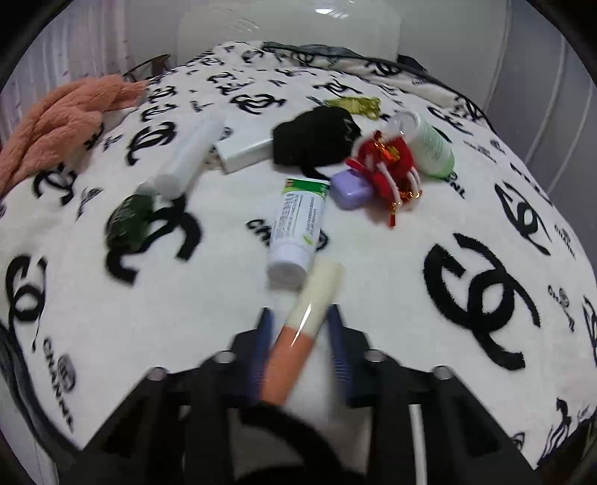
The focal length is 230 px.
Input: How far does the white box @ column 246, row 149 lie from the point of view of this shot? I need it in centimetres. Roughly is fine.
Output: Approx. 20 centimetres
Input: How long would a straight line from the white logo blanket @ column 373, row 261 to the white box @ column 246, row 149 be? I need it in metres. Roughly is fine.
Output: Approx. 0.15 metres
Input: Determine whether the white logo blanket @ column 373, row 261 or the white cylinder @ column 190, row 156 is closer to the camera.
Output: The white logo blanket
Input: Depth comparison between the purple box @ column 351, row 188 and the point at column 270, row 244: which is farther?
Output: The purple box @ column 351, row 188
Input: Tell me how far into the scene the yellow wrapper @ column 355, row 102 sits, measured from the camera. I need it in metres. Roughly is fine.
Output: Approx. 0.28 metres
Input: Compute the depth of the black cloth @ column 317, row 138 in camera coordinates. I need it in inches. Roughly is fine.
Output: Approx. 7 inches
